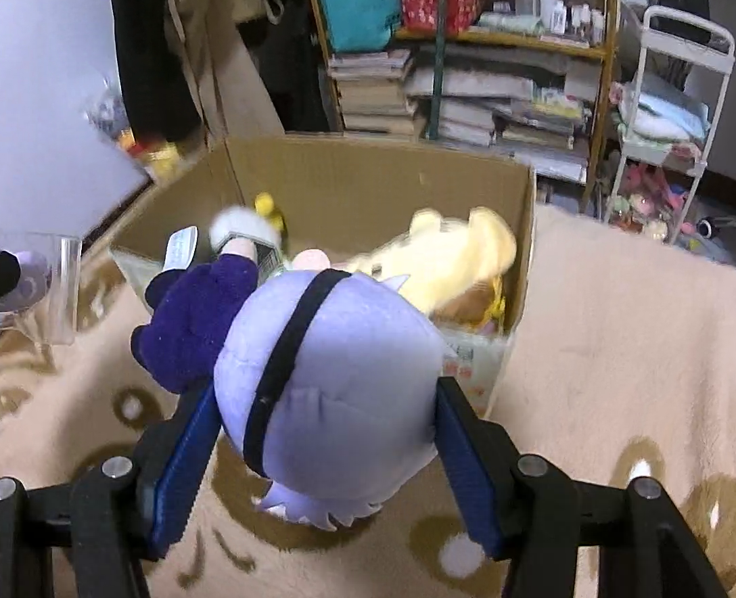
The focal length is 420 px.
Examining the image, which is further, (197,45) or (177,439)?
(197,45)

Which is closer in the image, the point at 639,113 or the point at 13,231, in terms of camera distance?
the point at 639,113

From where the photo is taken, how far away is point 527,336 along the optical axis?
0.967ft

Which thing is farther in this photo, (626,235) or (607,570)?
(626,235)

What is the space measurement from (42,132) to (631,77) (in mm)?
1480

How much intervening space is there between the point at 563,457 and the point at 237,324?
22.5 cm

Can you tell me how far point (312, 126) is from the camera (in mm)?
1123

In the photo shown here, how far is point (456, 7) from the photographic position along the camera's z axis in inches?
27.98

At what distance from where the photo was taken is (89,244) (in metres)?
1.078

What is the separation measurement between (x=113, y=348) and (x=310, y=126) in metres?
0.972

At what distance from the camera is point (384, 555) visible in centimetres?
20.9

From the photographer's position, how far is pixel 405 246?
0.220 meters

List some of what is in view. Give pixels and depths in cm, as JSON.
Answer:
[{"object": "purple doll", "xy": [320, 363], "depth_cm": 9.8}]

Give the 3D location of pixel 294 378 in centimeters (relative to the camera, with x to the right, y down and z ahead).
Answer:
(-1.7, 1.9, 9.6)

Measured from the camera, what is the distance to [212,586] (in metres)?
0.200

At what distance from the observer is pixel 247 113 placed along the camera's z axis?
997 millimetres

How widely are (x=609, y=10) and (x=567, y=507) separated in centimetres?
91.6

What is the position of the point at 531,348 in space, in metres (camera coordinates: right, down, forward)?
(0.120, 0.036, 0.288)
